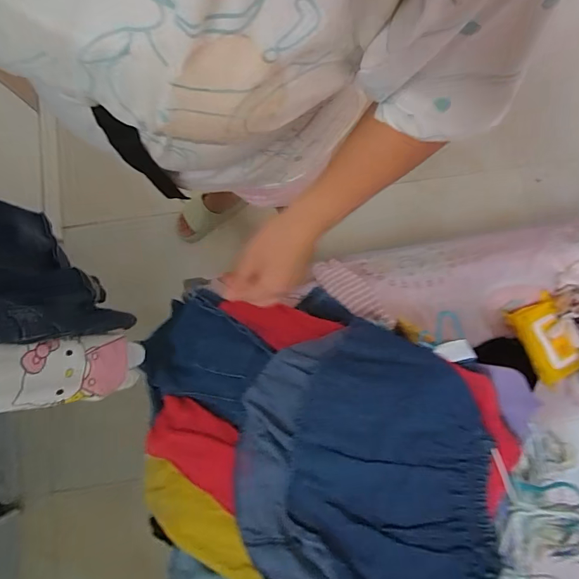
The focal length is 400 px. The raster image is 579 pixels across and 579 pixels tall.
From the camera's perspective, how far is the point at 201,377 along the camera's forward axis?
2.046ft

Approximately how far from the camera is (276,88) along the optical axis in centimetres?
23.5

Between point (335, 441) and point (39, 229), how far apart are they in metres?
0.566

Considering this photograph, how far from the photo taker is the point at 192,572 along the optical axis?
59.3 cm

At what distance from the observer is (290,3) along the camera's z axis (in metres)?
0.187

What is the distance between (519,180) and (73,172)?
1486mm

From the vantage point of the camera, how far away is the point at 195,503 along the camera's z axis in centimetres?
60.6

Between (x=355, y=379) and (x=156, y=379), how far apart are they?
33.3 centimetres

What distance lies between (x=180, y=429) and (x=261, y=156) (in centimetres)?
41.5

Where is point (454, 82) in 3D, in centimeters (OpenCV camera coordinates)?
(12.3, -15.5, 28.0)

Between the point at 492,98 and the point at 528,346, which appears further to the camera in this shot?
the point at 528,346

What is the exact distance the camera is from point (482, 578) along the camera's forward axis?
0.477 meters

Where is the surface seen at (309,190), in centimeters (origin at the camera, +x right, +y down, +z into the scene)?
(2.0, -10.0, 38.8)

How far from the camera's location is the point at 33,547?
1186 mm

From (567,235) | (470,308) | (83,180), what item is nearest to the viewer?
(470,308)

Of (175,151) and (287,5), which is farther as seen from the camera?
(175,151)

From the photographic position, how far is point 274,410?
56.7 centimetres

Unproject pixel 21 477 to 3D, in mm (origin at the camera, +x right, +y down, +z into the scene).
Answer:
(-759, 526, 1179)

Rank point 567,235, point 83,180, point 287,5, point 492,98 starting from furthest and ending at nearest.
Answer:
point 83,180 > point 567,235 > point 492,98 > point 287,5

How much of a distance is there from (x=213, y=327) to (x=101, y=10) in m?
0.527

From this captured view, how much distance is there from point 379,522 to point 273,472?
141mm

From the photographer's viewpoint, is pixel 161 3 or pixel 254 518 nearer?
pixel 161 3

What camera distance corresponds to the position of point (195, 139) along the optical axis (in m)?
0.274
